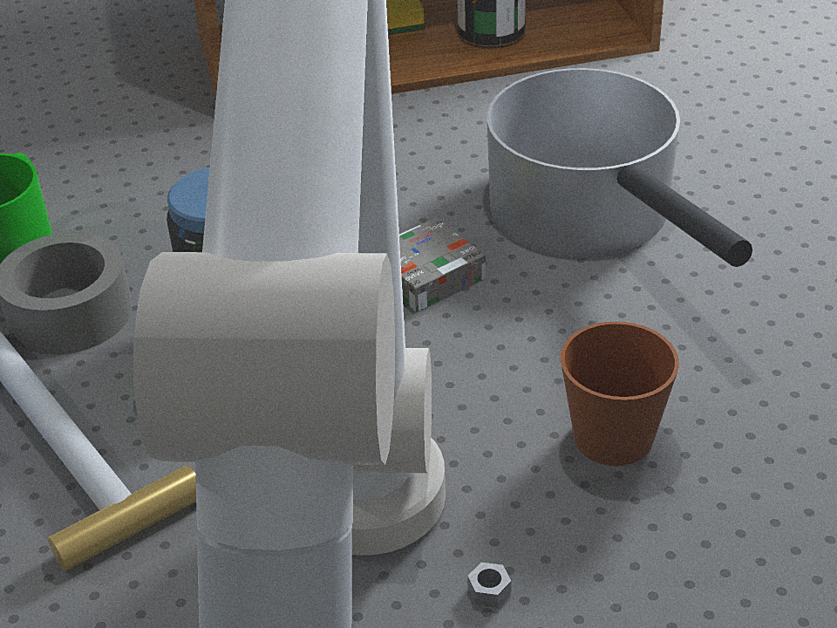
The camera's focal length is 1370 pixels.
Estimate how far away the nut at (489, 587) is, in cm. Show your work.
Physical span ≈ 2.8 cm
Edge pixels: (489, 563), (489, 605)
Span in the image = 605 − 563 = 42 px
Depth = focal length × physical span ÷ span in the image = 1370 × 2.8 ÷ 42 = 91.3 cm
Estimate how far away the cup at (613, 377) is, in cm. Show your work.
Physical span ≈ 10.4 cm
Edge pixels: (587, 456), (632, 323)
Span in the image = √((632 − 587)² + (456 − 323)²) = 140 px
Depth = focal length × physical span ÷ span in the image = 1370 × 10.4 ÷ 140 = 101.8 cm
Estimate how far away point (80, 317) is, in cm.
111.8
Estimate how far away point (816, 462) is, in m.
1.01
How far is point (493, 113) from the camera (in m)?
1.24
